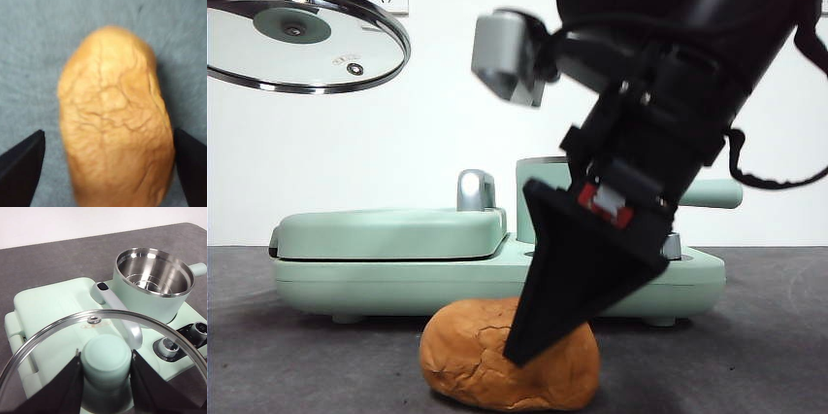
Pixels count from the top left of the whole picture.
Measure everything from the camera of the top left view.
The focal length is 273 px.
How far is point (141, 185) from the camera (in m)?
0.105
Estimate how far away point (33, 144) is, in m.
0.106
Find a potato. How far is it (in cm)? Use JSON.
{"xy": [116, 122], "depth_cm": 10.8}
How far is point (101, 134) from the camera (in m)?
0.108
